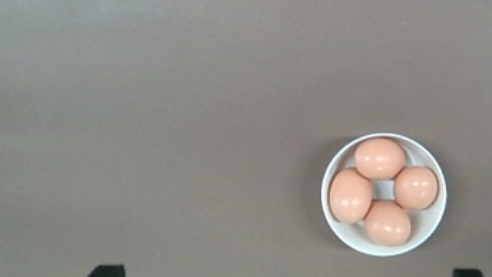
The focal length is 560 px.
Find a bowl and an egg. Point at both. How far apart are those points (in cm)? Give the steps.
Bowl: pixel (423, 220), depth ≈ 53.4 cm
Egg: pixel (379, 155), depth ≈ 52.3 cm
Gap in the image plane ≈ 7.8 cm
Depth gap = 53.4 - 52.3 = 1.1 cm
Distance = sqrt(gap in the image plane^2 + depth gap^2) = sqrt(7.8^2 + 1.1^2) = 7.9 cm
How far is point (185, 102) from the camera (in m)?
0.575
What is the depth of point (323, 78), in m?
0.568
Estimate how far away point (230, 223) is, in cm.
57.9
